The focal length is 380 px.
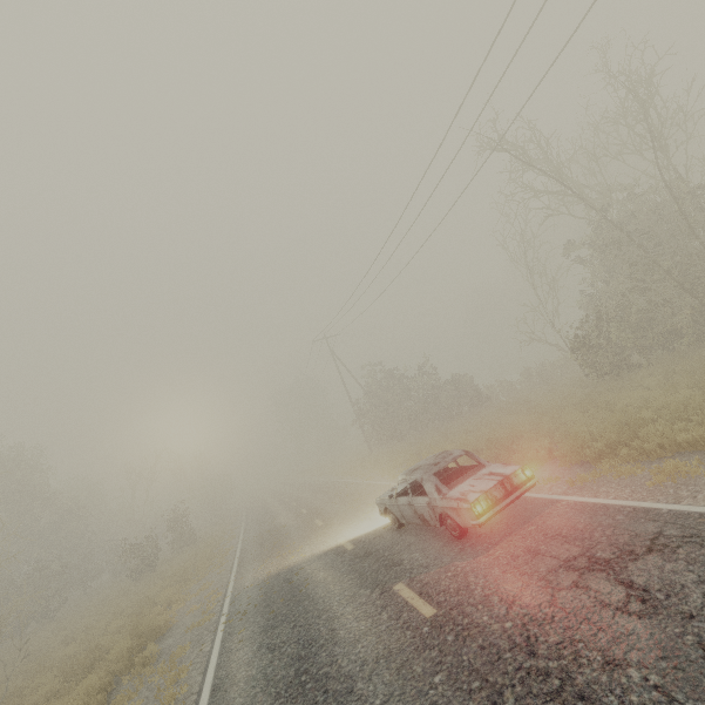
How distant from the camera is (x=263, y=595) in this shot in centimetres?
975

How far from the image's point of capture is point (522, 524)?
686 centimetres

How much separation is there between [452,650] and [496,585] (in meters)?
1.25

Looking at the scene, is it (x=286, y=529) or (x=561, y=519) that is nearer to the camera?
(x=561, y=519)

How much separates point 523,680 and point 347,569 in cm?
563

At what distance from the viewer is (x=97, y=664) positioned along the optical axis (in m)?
10.4

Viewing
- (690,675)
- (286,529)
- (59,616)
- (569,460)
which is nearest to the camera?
(690,675)

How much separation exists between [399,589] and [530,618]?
2696 mm

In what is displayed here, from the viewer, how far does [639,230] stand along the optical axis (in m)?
15.6

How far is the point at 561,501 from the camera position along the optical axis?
7204 mm

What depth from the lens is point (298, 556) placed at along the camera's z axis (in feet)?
38.2

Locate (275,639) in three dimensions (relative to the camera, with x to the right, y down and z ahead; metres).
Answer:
(-1.45, 5.43, 6.92)

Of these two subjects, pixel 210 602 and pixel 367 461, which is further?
pixel 367 461

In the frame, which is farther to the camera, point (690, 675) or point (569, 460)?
point (569, 460)

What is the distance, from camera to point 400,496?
894 centimetres

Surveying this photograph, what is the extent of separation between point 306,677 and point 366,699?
1439 mm

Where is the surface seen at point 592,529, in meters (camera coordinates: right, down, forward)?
(3.67, 2.72, 5.67)

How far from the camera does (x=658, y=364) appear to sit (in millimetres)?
14309

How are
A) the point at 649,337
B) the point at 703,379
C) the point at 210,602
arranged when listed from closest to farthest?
the point at 703,379 < the point at 210,602 < the point at 649,337

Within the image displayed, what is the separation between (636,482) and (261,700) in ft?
23.9

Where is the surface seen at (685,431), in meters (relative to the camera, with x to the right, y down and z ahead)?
(6.93, 1.66, 7.80)

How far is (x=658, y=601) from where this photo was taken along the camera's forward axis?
149 inches

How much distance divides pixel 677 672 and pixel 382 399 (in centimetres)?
2982
